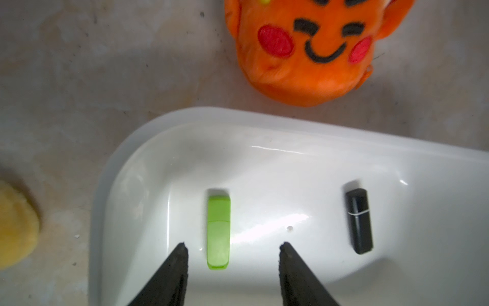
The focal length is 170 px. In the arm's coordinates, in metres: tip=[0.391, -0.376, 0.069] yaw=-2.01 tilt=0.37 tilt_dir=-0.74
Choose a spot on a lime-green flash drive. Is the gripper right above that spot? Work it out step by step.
Lime-green flash drive: pixel (218, 228)
Going straight down, the gripper lands at: (233, 210)
Gap right in the picture: about -0.012 m
Gap up in the picture: about -0.009 m
Picture right, in the arm's axes = (cos(yaw), sin(yaw)) = (cos(-2.01), sin(-2.01)) = (-0.425, -0.905)
Picture up, in the arm's axes = (-sin(yaw), cos(yaw)) = (0.905, -0.425)
Move = gap right * picture right + gap up * picture up = -0.012 * (-0.425, -0.905) + (-0.009) * (0.905, -0.425) = (-0.003, 0.015) m
New position = tip + move = (0.391, -0.376) + (-0.003, 0.015) = (0.388, -0.361) m
Length of the move = sqrt((-0.003)^2 + 0.015^2) = 0.015 m
Lined up (within 0.02 m)? 0.015 < 0.02, so yes
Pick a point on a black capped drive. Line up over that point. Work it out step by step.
Black capped drive: pixel (359, 220)
Going straight down, the gripper lands at: (233, 210)
Gap right in the picture: about 0.107 m
Gap up in the picture: about -0.011 m
Picture right, in the arm's axes = (cos(yaw), sin(yaw)) = (cos(-2.01), sin(-2.01)) = (-0.425, -0.905)
Picture up, in the arm's axes = (-sin(yaw), cos(yaw)) = (0.905, -0.425)
Move = gap right * picture right + gap up * picture up = 0.107 * (-0.425, -0.905) + (-0.011) * (0.905, -0.425) = (-0.055, -0.092) m
New position = tip + move = (0.391, -0.376) + (-0.055, -0.092) = (0.336, -0.468) m
Length of the move = sqrt((-0.055)^2 + (-0.092)^2) = 0.107 m
Already lined up (within 0.02 m)? 0.107 >= 0.02, so no
